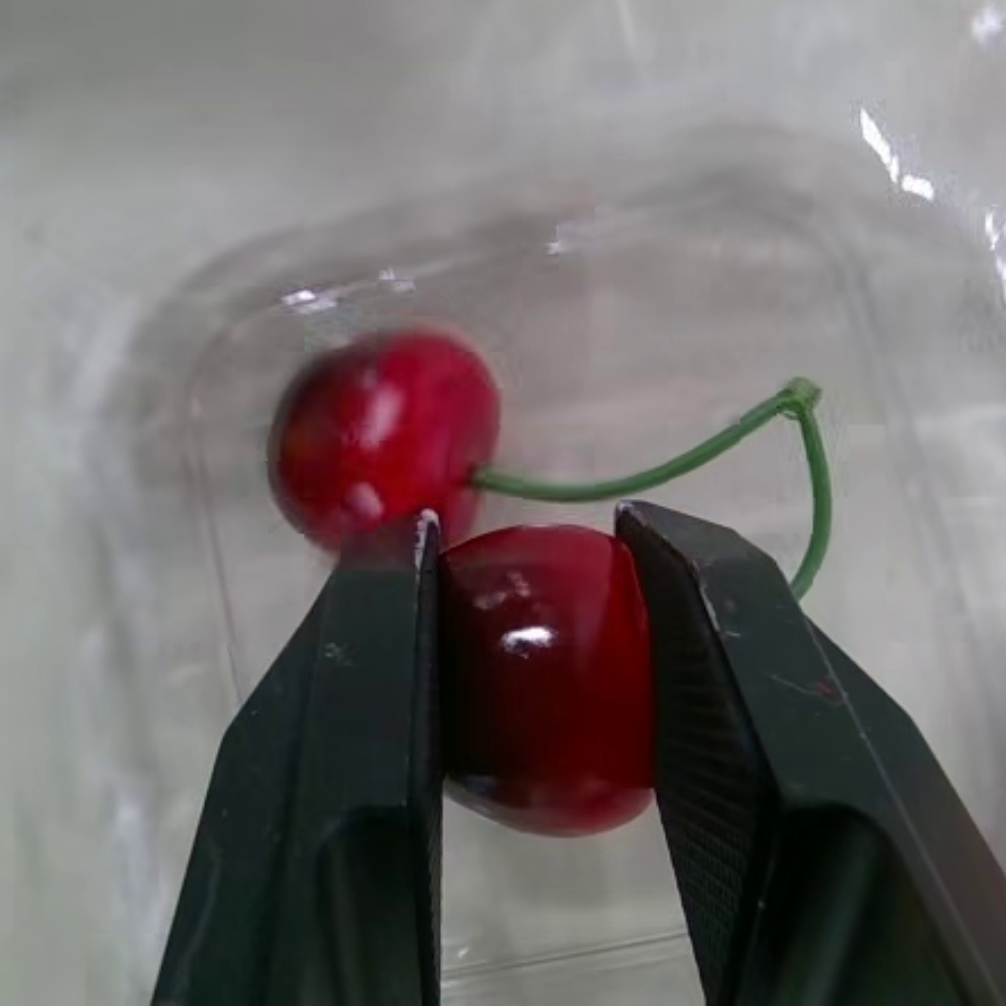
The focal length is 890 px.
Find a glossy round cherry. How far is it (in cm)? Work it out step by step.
Location: (543, 609)
Edges: (545, 527), (545, 834)
Apparent span = 834 - 527 = 307 px
Physical span ≈ 3.0 cm
Distance from the camera = focal length · physical span / apparent span = 890 · 3.0 / 307 = 8.7 cm
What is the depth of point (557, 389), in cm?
13.4
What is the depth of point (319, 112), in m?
0.141
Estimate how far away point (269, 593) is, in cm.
13.5
